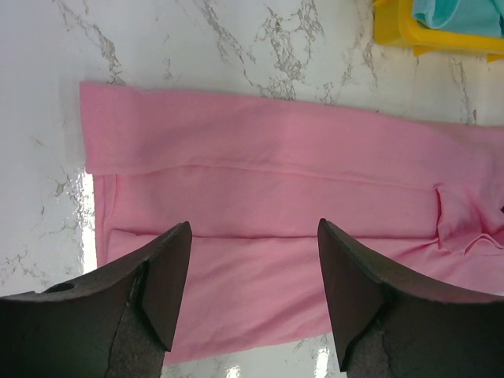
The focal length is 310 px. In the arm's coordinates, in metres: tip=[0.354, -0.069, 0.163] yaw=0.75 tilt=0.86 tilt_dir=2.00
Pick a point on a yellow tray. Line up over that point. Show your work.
Yellow tray: pixel (394, 31)
Spot straight below the gripper: (199, 198)
Offset right in the image ≈ 0.194 m
Offset up in the image ≈ 0.165 m
Image right, in the arm's axes = (cos(yaw), sin(yaw)) = (cos(0.75), sin(0.75)) = (0.732, 0.682)
Image up, in the arm's axes = (-sin(yaw), cos(yaw)) = (-0.682, 0.732)
Move = offset right × image right + offset up × image up = 0.194 × (0.732, 0.682) + 0.165 × (-0.682, 0.732) = (0.029, 0.253) m
Goal = tip + move = (0.354, -0.069) + (0.029, 0.253) = (0.383, 0.184) m
Distance to move = √(0.029² + 0.253²) = 0.255 m
Lined up to begin with (within 0.02 m)? 0.255 ≥ 0.02, so no
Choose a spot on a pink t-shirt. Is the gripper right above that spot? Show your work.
Pink t-shirt: pixel (276, 157)
Spot straight below the gripper: (199, 198)
Offset right in the image ≈ 0.078 m
Offset up in the image ≈ 0.040 m
Image right, in the arm's axes = (cos(yaw), sin(yaw)) = (cos(0.75), sin(0.75)) = (0.732, 0.682)
Image up, in the arm's axes = (-sin(yaw), cos(yaw)) = (-0.682, 0.732)
Move = offset right × image right + offset up × image up = 0.078 × (0.732, 0.682) + 0.040 × (-0.682, 0.732) = (0.030, 0.082) m
Goal = tip + move = (0.354, -0.069) + (0.030, 0.082) = (0.384, 0.013) m
Distance to move = √(0.030² + 0.082²) = 0.087 m
Lined up (within 0.02 m)? 0.087 ≥ 0.02, so no
